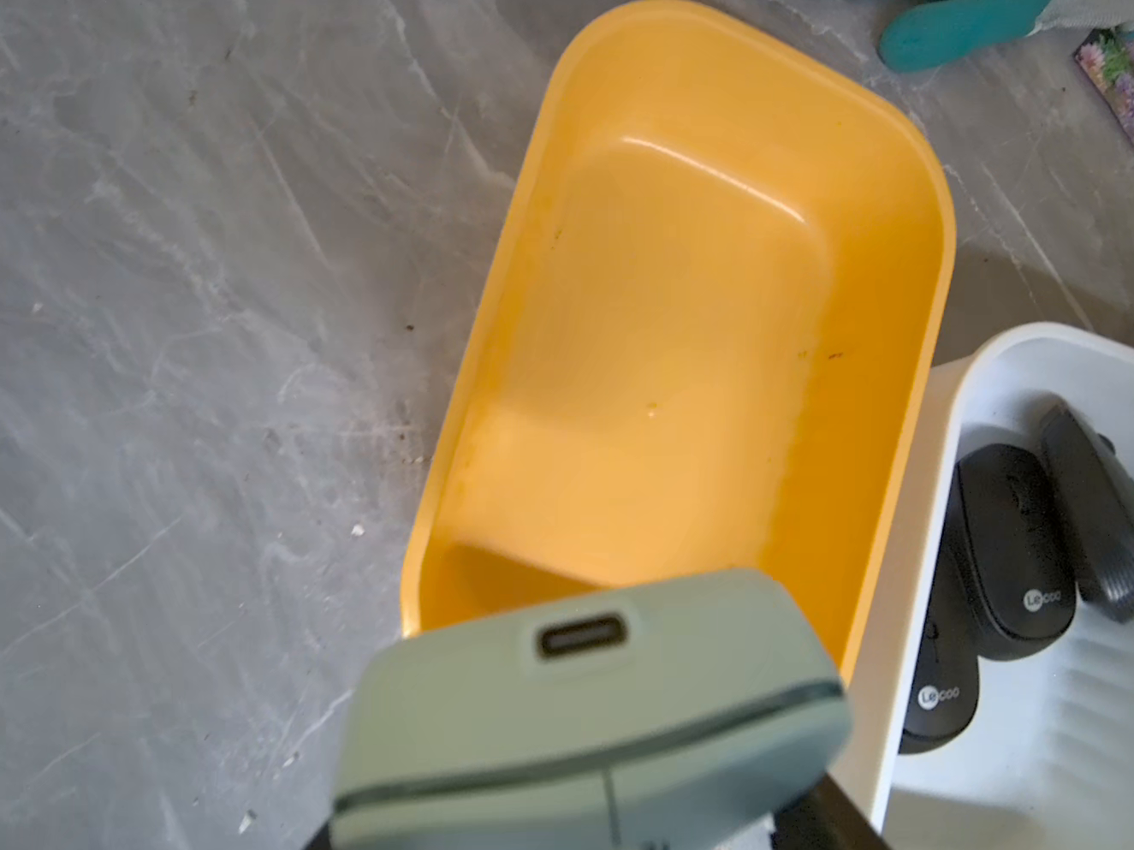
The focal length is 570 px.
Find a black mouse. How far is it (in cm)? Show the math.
Pixel: (1006, 533)
Edge pixels: (958, 566), (1063, 534)
Apparent span = √((1063 - 958)² + (566 - 534)²) = 110 px
Real span ≈ 5.2 cm
Distance = focal length × real span / apparent span = 570 × 5.2 / 110 = 26.9 cm
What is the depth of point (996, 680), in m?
0.296
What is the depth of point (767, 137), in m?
0.241
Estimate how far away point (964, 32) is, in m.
0.279
